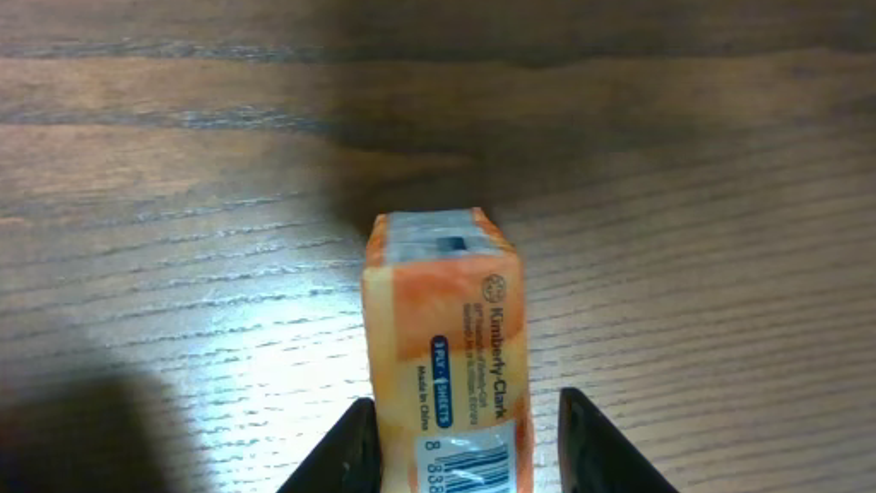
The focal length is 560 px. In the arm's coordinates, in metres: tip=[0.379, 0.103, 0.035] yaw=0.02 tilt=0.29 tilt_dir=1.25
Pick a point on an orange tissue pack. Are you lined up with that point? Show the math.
Orange tissue pack: pixel (447, 327)
Spot straight below the gripper: (455, 443)
Error right in the image: about -0.002 m
Error up in the image: about 0.023 m
Image right, in the arm's axes = (cos(yaw), sin(yaw)) = (cos(0.02), sin(0.02)) = (1.000, 0.020)
Image up, in the arm's axes = (-sin(yaw), cos(yaw)) = (-0.020, 1.000)
Move = error right * image right + error up * image up = -0.002 * (1.000, 0.020) + 0.023 * (-0.020, 1.000) = (-0.002, 0.023) m
Goal = tip + move = (0.379, 0.103) + (-0.002, 0.023) = (0.377, 0.126) m
Distance to move = sqrt((-0.002)^2 + 0.023^2) = 0.023 m
Lined up (within 0.02 m)? 0.023 >= 0.02, so no
